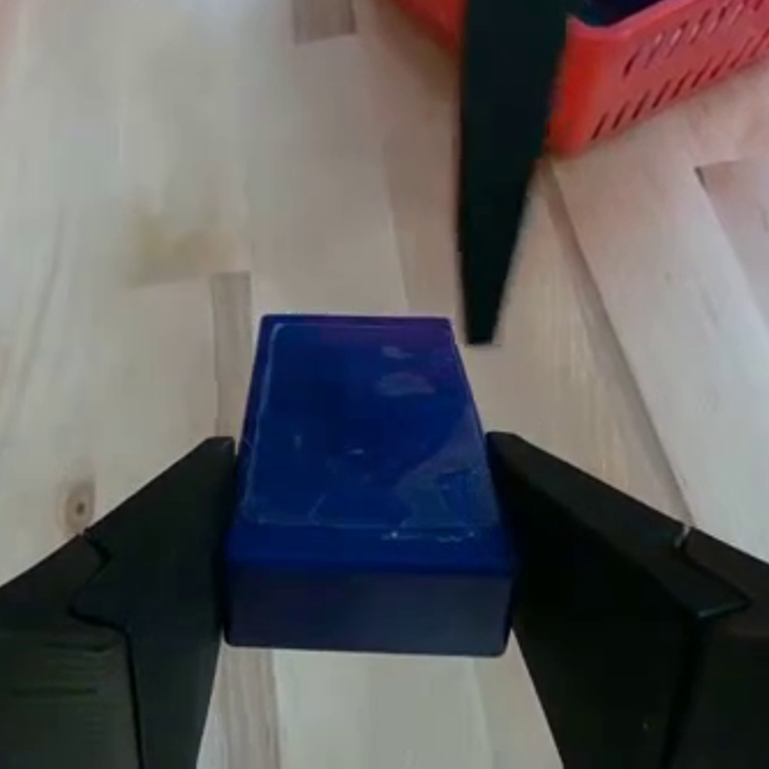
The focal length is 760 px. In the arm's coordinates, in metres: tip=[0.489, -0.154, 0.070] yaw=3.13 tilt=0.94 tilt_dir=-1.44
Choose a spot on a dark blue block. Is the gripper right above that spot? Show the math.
Dark blue block: pixel (363, 458)
Where the gripper would land: (375, 475)
Offset right in the picture ~ -0.001 m
Offset up in the picture ~ -0.003 m
Picture right, in the arm's axes = (cos(yaw), sin(yaw)) = (cos(3.13), sin(3.13)) = (-1.000, 0.012)
Picture up, in the arm's axes = (-sin(yaw), cos(yaw)) = (-0.012, -1.000)
Move = offset right * picture right + offset up * picture up = -0.001 * (-1.000, 0.012) + (-0.003) * (-0.012, -1.000) = (0.001, 0.003) m
Goal = tip + move = (0.489, -0.154) + (0.001, 0.003) = (0.490, -0.151) m
Length of the move = sqrt(0.001**2 + 0.003**2) = 0.003 m
Lined up (within 0.02 m)? 0.003 < 0.02, so yes
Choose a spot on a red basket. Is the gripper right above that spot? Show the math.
Red basket: pixel (654, 31)
Where the gripper would land: (375, 475)
Offset right in the picture ~ 0.072 m
Offset up in the picture ~ 0.120 m
Picture right, in the arm's axes = (cos(yaw), sin(yaw)) = (cos(3.13), sin(3.13)) = (-1.000, 0.012)
Picture up, in the arm's axes = (-sin(yaw), cos(yaw)) = (-0.012, -1.000)
Move = offset right * picture right + offset up * picture up = 0.072 * (-1.000, 0.012) + 0.120 * (-0.012, -1.000) = (-0.073, -0.119) m
Goal = tip + move = (0.489, -0.154) + (-0.073, -0.119) = (0.416, -0.273) m
Length of the move = sqrt((-0.073)**2 + (-0.119)**2) = 0.140 m
Lined up (within 0.02 m)? 0.140 >= 0.02, so no
